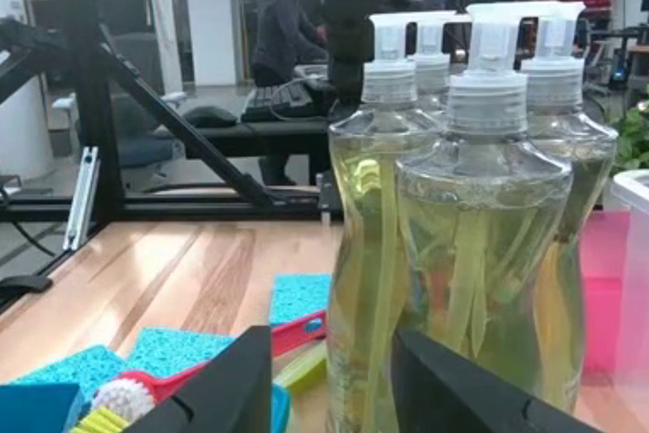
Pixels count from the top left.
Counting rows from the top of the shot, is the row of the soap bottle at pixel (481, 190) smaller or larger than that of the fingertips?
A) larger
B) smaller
B
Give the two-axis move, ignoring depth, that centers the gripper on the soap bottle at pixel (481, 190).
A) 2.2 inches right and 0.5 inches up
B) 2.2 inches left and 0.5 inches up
A
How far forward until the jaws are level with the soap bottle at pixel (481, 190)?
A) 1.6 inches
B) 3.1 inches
B
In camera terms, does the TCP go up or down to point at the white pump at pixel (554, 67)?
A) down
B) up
B
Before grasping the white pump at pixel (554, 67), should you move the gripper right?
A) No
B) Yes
B
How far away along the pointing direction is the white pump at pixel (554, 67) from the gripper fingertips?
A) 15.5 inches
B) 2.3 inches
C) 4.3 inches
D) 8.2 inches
C
